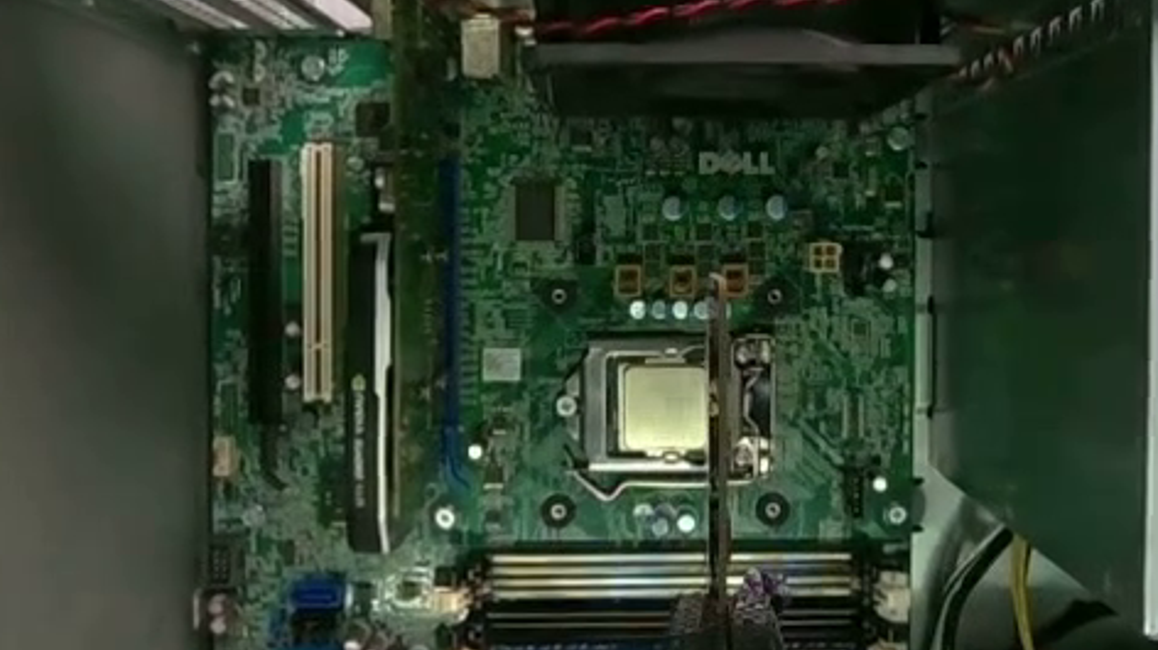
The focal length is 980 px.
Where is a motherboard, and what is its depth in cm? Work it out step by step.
Pixel: (464, 275)
Edge pixels: (214, 387), (911, 387)
Apparent size = 911 - 214 = 697 px
Real size: about 24.2 cm
Depth = focal length * real size / apparent size = 980 * 24.2 / 697 = 34.0 cm
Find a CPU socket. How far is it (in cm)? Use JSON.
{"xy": [641, 398], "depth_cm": 33.3}
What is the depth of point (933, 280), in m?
0.346
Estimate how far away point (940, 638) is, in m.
0.341
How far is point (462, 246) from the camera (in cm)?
33.6
